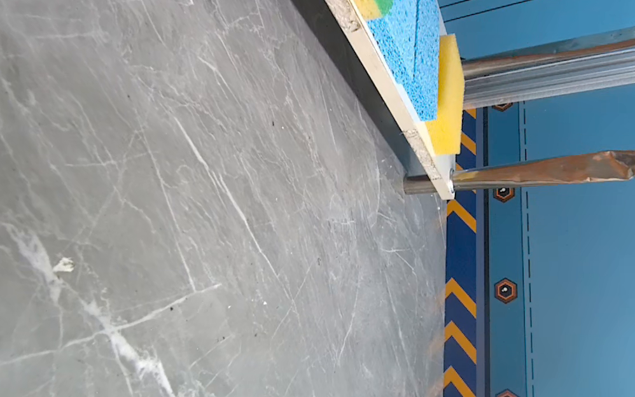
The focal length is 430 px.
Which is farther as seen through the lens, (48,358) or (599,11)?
(599,11)

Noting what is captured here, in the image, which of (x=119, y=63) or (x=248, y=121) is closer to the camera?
(x=119, y=63)

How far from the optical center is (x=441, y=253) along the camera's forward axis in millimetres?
769

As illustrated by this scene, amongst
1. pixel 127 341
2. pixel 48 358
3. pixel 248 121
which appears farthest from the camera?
pixel 248 121

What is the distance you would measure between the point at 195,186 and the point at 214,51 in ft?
0.261

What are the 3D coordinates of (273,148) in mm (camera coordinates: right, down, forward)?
(-30, -32, 316)

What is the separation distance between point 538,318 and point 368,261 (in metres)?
0.493

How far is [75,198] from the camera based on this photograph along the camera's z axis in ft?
0.621

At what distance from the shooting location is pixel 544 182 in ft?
1.657

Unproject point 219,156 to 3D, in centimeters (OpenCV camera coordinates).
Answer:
(-5.7, -2.2, 26.7)

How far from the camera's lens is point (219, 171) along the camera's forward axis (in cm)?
26.6

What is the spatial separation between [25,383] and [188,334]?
7.9 centimetres

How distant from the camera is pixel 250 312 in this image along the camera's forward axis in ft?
0.915

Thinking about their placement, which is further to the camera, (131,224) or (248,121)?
(248,121)

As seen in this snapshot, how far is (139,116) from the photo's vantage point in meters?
0.222

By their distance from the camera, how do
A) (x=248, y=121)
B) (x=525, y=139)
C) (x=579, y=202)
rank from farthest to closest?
(x=525, y=139), (x=579, y=202), (x=248, y=121)

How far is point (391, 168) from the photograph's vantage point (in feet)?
1.771

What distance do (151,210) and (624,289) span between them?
80.4 centimetres

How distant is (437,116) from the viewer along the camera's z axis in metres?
0.438

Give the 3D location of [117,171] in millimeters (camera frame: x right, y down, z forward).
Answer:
(-90, -10, 207)

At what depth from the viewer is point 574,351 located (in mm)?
707

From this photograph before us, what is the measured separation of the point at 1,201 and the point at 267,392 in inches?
7.43

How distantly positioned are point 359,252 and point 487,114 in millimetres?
642
